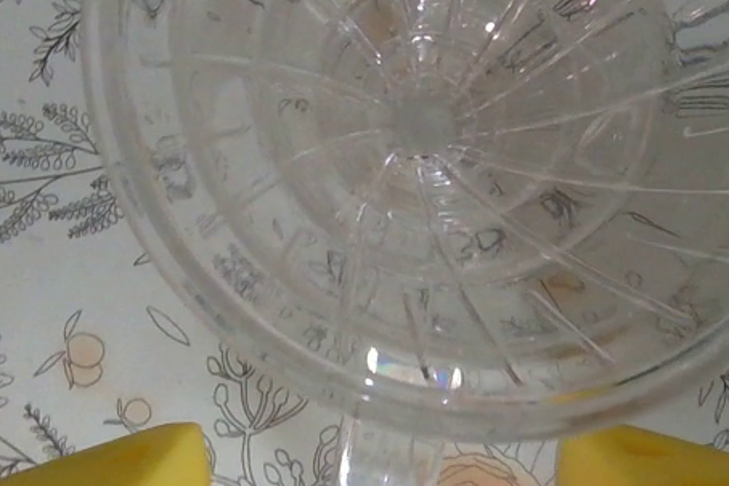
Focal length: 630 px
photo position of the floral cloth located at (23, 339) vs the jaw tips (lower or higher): Higher
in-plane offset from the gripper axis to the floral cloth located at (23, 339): Left 90 mm, then down 24 mm
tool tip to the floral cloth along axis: 60 mm
